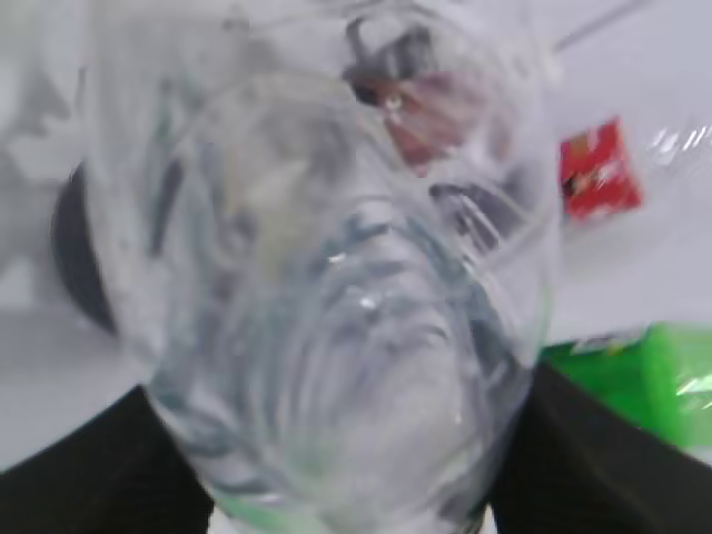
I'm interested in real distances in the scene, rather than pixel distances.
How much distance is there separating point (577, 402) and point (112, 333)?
175mm

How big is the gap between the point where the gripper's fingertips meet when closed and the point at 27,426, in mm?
124

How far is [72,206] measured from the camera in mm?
205

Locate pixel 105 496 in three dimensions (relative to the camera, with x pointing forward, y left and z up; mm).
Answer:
(61, 28, -28)

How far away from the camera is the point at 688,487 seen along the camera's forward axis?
0.204 ft

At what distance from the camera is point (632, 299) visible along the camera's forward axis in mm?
459

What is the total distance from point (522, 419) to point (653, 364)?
0.21 m

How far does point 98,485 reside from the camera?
6.3cm

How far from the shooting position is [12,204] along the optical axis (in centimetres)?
19.5

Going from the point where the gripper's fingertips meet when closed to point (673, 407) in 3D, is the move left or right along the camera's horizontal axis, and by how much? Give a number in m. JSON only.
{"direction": "right", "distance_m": 0.143}

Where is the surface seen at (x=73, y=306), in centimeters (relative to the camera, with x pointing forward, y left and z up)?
(19.9, 10.3, -2.2)

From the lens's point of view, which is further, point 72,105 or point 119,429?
point 72,105

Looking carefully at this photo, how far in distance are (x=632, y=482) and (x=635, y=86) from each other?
0.47 metres

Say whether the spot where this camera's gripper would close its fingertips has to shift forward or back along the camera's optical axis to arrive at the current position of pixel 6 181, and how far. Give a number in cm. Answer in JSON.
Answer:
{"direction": "forward", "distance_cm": 7.4}

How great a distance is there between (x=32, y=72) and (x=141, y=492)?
207 mm

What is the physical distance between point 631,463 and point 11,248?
198 millimetres

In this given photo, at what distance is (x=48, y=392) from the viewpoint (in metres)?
0.18

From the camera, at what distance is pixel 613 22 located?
442mm

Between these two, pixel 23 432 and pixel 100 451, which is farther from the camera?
pixel 23 432

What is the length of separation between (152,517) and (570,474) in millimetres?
50

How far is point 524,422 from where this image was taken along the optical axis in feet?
0.27

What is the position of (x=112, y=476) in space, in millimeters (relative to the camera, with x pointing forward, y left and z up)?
(65, 29, -27)

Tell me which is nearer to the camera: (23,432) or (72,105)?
(23,432)

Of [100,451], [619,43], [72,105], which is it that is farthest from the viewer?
[619,43]

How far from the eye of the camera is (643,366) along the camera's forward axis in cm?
25.6

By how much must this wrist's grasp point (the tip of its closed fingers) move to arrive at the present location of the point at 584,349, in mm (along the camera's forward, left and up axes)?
(166, -119, -28)

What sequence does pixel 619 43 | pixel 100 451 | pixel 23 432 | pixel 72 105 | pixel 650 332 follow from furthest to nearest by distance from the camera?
1. pixel 619 43
2. pixel 650 332
3. pixel 72 105
4. pixel 23 432
5. pixel 100 451
